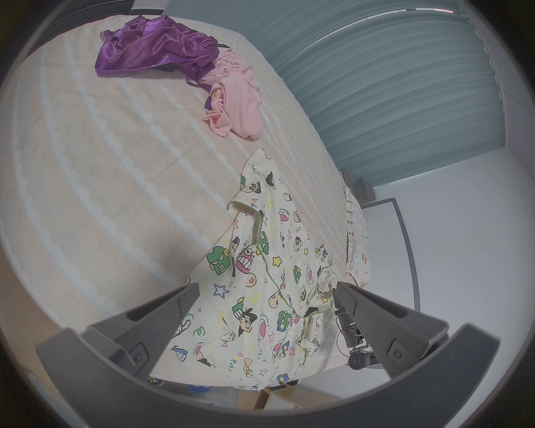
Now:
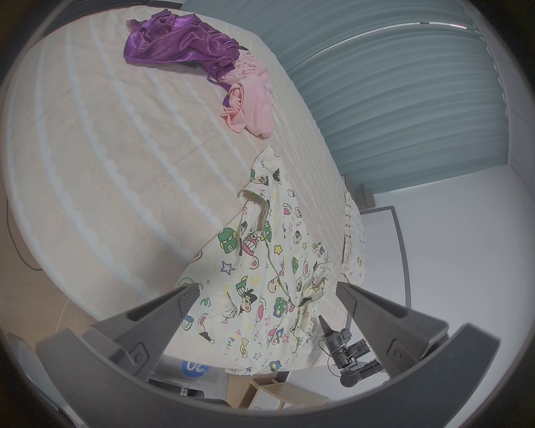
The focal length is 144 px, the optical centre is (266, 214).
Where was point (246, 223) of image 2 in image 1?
[238, 238]
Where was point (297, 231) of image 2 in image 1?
[297, 238]
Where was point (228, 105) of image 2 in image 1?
[210, 108]
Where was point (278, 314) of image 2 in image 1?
[283, 328]
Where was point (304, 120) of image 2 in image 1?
[296, 117]
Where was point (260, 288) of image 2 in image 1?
[259, 305]
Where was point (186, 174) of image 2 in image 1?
[165, 190]
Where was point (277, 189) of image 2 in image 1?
[271, 195]
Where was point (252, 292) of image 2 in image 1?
[251, 311]
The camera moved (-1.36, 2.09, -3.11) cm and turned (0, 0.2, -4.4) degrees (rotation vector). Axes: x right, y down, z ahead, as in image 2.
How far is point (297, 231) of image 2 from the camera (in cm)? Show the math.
Same point in image 1: (297, 238)
Lens distortion: small
Without the rotation = (297, 238) rotated by (0, -0.2, 4.4) degrees = (295, 240)
Disparity in y = 240 − 231 = 9 px, too small to triangulate
Depth ≈ 43.6 cm
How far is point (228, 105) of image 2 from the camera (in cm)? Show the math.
Same point in image 1: (210, 108)
Lens distortion: too large to triangulate
Depth ≈ 30.1 cm
